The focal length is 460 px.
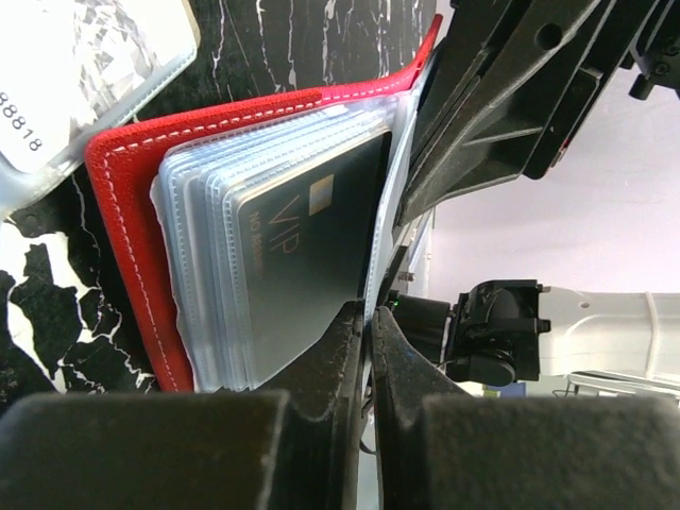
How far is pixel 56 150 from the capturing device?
0.091m

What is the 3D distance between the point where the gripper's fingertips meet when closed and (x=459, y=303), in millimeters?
308

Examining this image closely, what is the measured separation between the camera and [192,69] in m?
0.142

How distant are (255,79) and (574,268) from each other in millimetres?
615

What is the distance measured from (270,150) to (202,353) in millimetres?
60

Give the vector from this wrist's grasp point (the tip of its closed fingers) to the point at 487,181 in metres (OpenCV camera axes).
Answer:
(0.055, -0.051, 0.044)

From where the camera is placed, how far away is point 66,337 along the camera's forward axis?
0.370 feet

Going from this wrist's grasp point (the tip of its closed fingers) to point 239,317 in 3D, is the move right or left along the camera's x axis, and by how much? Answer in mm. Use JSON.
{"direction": "left", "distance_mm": 34}

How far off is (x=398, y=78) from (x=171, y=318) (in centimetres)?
9.6

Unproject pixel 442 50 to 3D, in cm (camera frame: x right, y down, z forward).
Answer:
(3.8, -7.6, 16.8)

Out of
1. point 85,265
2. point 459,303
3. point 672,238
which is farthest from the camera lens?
point 672,238

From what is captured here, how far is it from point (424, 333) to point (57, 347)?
33.5 cm

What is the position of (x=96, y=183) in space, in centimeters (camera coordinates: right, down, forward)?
(-5.1, -1.5, 10.0)

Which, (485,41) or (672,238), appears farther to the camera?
(672,238)

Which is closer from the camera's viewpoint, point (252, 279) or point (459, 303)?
point (252, 279)

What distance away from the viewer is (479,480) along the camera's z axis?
0.096 feet

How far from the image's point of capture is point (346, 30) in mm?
259

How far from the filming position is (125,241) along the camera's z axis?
11.1 cm

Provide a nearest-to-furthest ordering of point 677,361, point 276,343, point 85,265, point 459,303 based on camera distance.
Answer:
point 85,265
point 276,343
point 677,361
point 459,303

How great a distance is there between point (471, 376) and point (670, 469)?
37.5 centimetres

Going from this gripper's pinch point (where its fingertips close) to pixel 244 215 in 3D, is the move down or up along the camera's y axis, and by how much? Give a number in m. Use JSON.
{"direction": "up", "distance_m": 0.028}

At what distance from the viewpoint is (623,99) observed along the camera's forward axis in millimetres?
515

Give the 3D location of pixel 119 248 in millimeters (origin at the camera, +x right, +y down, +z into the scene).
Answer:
(-52, -2, 112)

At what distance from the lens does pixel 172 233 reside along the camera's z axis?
10.8 cm

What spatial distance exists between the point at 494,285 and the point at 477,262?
30.5 centimetres

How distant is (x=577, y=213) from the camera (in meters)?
0.607

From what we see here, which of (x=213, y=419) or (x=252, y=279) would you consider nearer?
(x=213, y=419)
